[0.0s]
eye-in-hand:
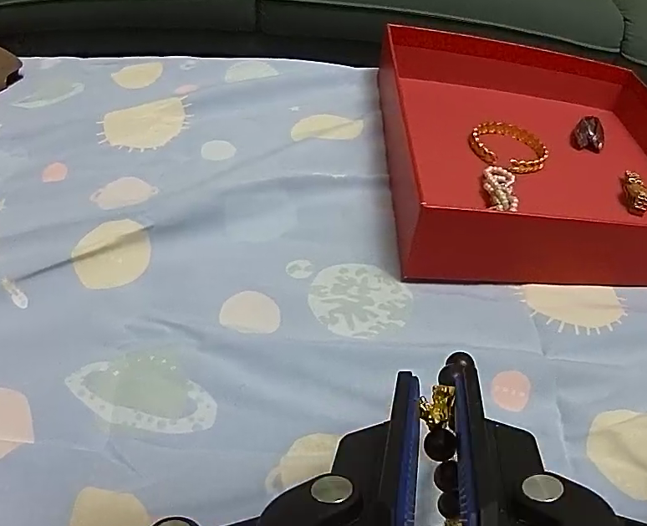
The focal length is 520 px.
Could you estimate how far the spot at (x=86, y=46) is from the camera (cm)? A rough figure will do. About 95 cm from the camera.
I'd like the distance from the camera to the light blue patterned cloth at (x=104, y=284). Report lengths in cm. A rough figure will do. Depth: 25 cm.
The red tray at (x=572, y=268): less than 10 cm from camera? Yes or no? no
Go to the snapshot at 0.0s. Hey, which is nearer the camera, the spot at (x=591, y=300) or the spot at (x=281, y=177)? The spot at (x=591, y=300) is closest.
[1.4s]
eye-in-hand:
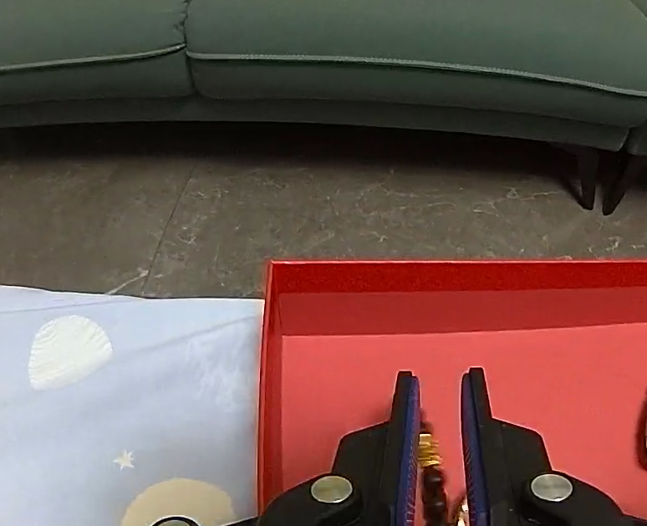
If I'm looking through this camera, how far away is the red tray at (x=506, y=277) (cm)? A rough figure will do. Somewhere near 21 cm.
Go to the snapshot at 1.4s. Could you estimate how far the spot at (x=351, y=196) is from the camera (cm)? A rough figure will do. Estimated at 91 cm.
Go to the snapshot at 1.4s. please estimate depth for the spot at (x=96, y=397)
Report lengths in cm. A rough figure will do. It's roughly 22 cm from the lens.
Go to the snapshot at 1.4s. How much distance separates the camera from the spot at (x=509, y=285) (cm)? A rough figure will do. The camera is 22 cm from the spot at (x=509, y=285).
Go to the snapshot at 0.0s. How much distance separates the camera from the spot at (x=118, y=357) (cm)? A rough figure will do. Somewhere near 22 cm.
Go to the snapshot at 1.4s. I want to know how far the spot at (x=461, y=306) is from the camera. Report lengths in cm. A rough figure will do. Estimated at 22 cm.
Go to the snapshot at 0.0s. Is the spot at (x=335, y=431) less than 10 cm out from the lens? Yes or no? no
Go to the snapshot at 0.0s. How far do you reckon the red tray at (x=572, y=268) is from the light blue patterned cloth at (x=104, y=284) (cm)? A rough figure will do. Roughly 25 cm.
